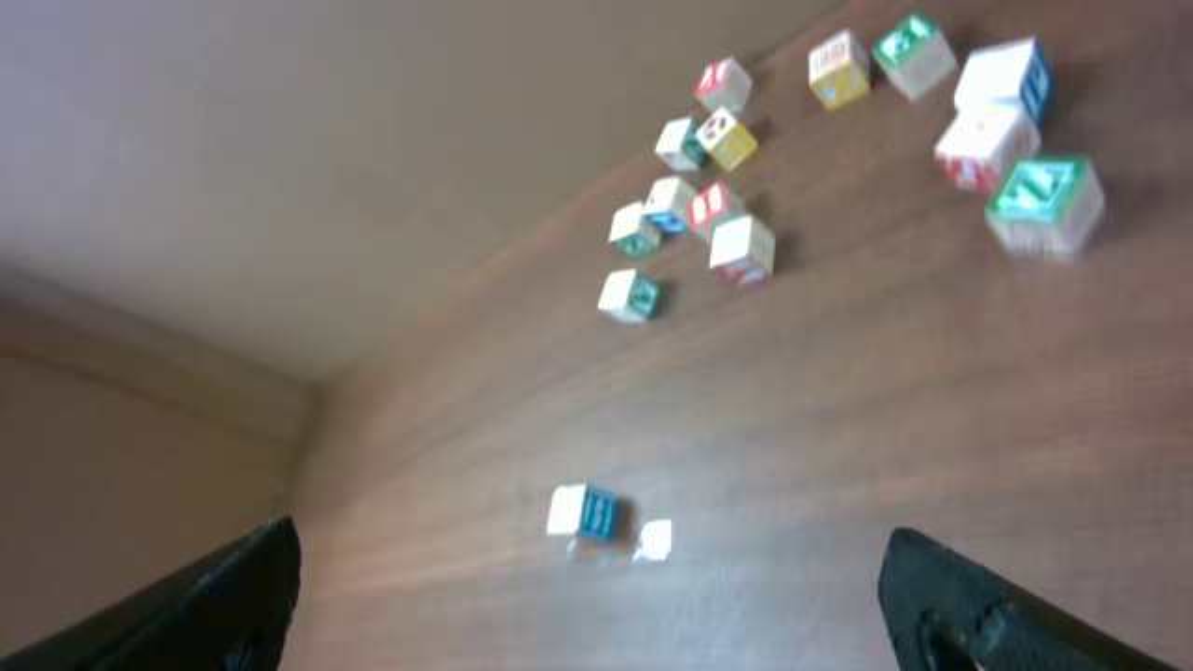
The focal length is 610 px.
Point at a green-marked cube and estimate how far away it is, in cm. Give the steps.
Pixel: (1046, 205)
Endpoints: (1045, 157), (1045, 256)
Apparent size = 256 - 157 = 99 px
Physical size: about 4.5 cm
Depth = focal length * physical size / apparent size = 610 * 4.5 / 99 = 27.7 cm
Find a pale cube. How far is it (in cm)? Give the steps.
Pixel: (742, 241)
Endpoints: (742, 217), (742, 286)
Apparent size = 286 - 217 = 69 px
Physical size: about 4.6 cm
Depth = focal length * physical size / apparent size = 610 * 4.6 / 69 = 40.7 cm
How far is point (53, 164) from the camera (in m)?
0.676
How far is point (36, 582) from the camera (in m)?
0.779
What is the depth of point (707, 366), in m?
0.405
